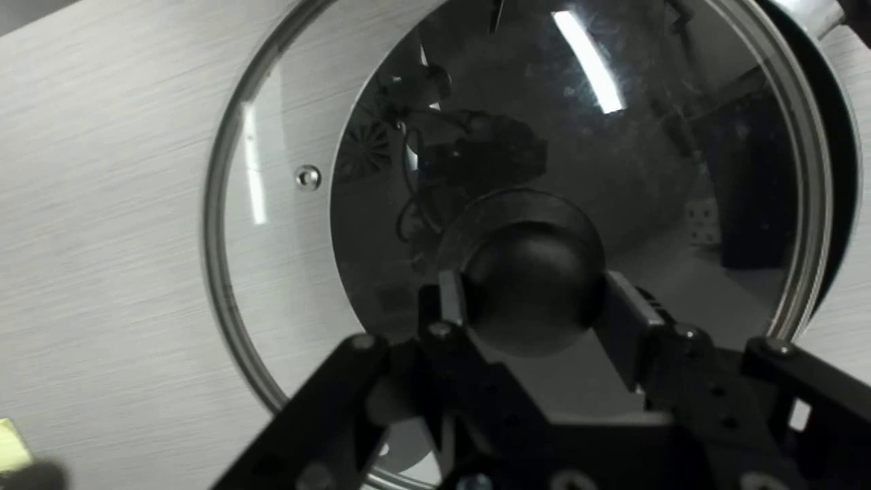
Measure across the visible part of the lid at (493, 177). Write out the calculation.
Physical size ~ 24.8 cm
Edge pixels: (205, 216), (822, 134)
Size in pixels = sqrt((822 - 205)**2 + (216 - 134)**2) = 622 px
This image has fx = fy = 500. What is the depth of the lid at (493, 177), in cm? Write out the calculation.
Distance from the camera = focal length * physical size / size in pixels = 500 * 24.8 / 622 = 19.9 cm
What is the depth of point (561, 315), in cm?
15.7
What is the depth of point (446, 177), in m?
0.20
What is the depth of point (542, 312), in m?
0.16
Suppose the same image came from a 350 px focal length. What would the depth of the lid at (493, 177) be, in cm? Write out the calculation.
Distance from the camera = focal length * physical size / size in pixels = 350 * 24.8 / 622 = 14.0 cm
